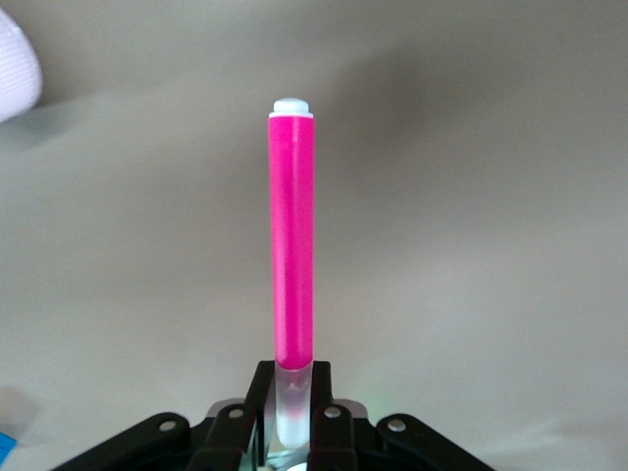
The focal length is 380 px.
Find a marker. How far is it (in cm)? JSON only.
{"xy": [290, 120], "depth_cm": 12.3}
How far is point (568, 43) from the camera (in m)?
0.225
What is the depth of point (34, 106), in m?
0.266
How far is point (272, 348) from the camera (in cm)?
42.1
